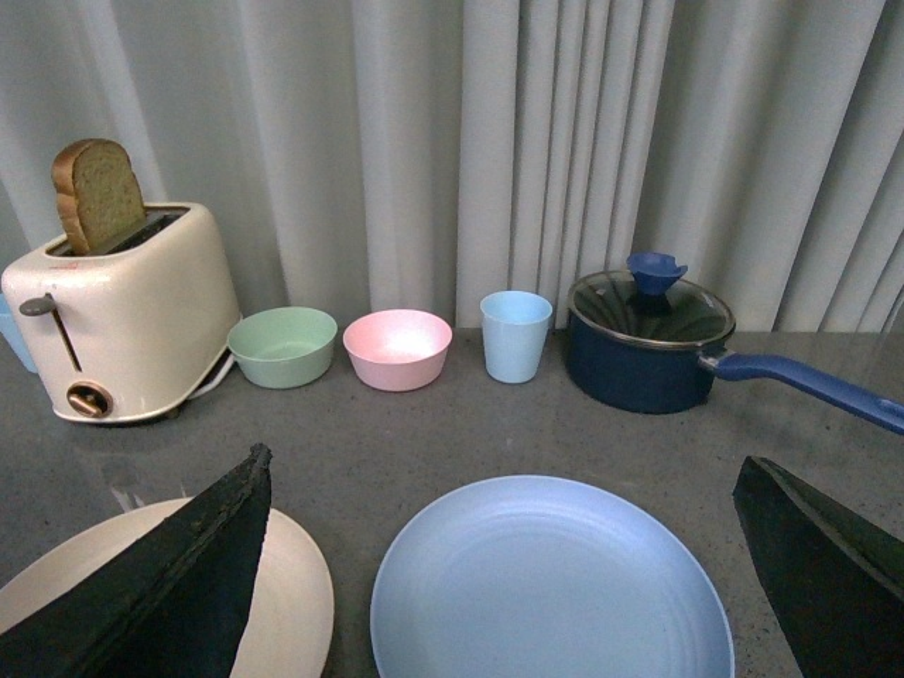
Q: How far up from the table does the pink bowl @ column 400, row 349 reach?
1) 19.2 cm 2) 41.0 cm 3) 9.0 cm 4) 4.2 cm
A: 4)
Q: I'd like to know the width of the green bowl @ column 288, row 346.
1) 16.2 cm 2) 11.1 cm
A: 2)
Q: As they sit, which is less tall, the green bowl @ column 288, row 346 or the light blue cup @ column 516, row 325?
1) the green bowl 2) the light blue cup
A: 1)
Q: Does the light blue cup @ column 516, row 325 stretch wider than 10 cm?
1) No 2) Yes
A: 1)
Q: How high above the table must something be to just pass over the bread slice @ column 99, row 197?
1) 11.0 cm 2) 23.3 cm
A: 2)
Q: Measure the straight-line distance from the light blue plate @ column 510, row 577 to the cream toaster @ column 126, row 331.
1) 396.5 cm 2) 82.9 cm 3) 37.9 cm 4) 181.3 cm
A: 3)
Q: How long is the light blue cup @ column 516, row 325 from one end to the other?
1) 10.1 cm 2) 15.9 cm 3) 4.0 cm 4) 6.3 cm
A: 1)
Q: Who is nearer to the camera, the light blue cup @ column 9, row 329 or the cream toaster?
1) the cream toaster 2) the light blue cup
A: 1)
